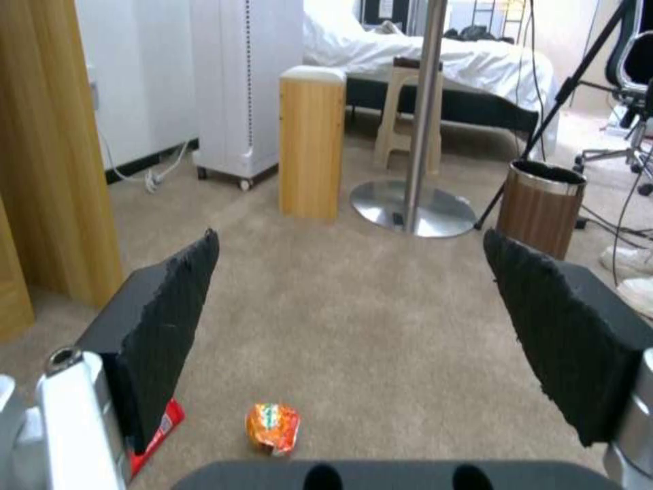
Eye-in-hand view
Query: What's the depth to the orange wrapper located at x=273, y=427 (inches)?
Result: approx. 22.3 inches
Query: Depth order question: does the spot at pixel x=37, y=22 come after the spot at pixel x=447, y=84 going away from the camera? (Y/N)
Result: N
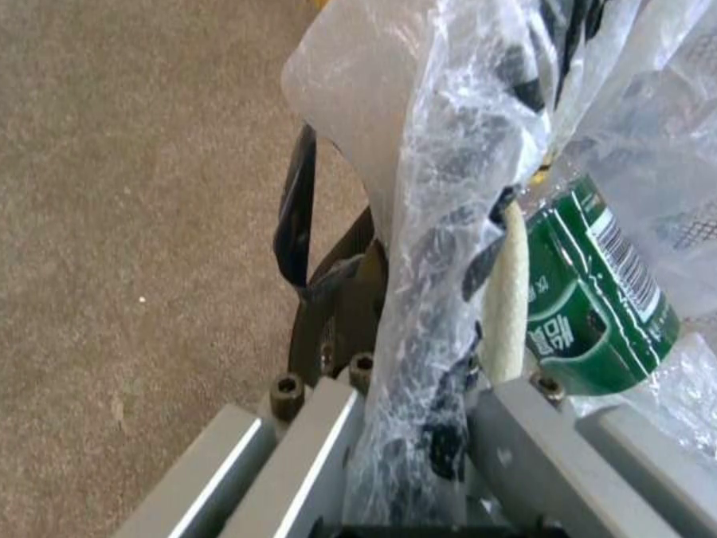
Query: What's the depth to the spot at pixel x=56, y=179 (inches)?
Result: approx. 14.9 inches
Query: Depth order question: does the spot at pixel x=18, y=72 come after the spot at pixel x=56, y=418 going away from the camera? (Y/N)
Result: Y
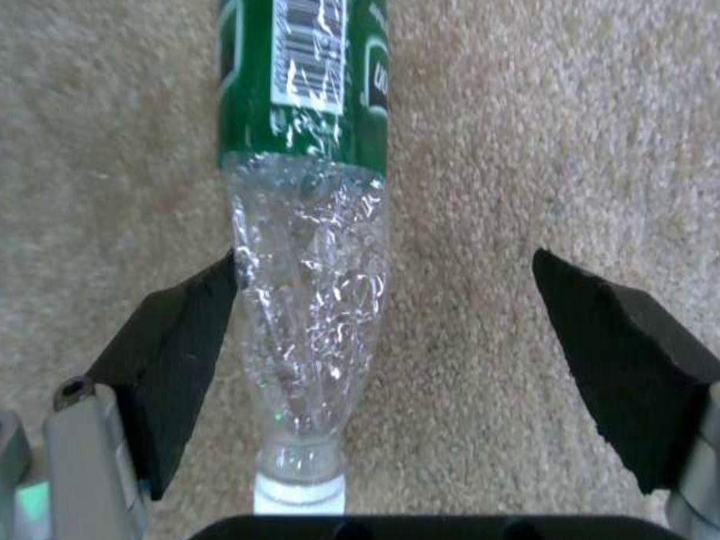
Query: What's the depth to the spot at pixel x=611, y=312 (inches)?
Result: approx. 3.6 inches
Query: Depth order question: does the spot at pixel x=238, y=150 come after the spot at pixel x=30, y=203 going away from the camera? (Y/N)
Result: N
